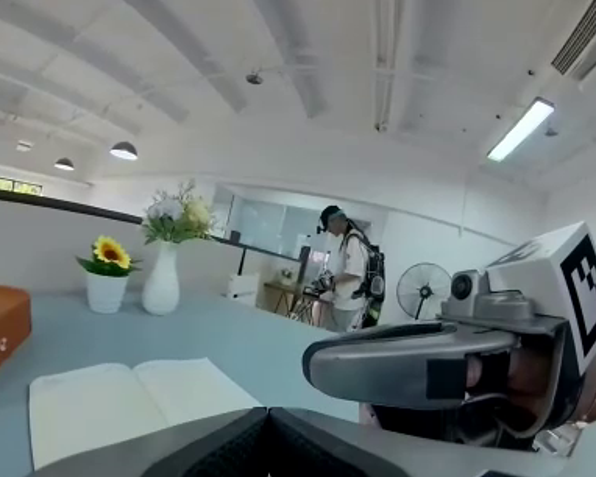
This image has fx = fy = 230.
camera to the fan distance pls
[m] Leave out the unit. 3.14
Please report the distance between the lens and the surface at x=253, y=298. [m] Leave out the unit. 1.44
